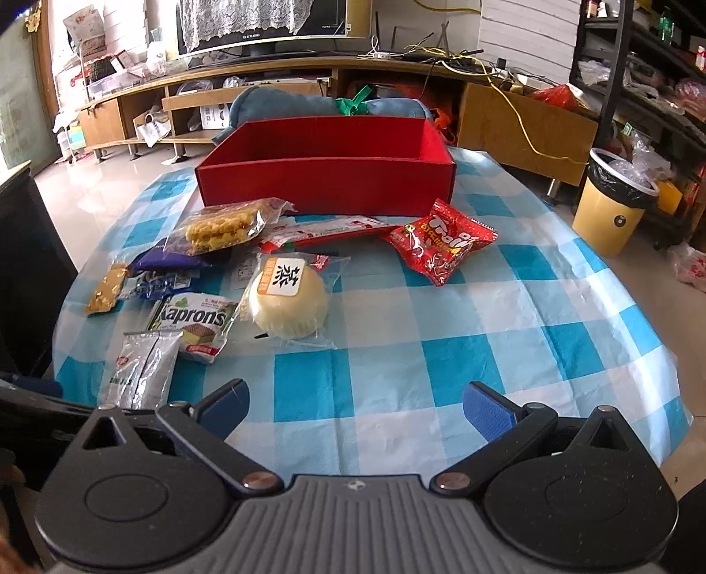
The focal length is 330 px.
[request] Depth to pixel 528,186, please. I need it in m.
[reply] 1.031 m
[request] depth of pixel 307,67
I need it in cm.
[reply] 79.8 cm
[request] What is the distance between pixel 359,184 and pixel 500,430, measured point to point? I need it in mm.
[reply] 283 mm
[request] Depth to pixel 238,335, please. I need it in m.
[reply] 0.247 m
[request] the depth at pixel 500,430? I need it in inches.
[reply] 3.8 in
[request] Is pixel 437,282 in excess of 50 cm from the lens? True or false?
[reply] False
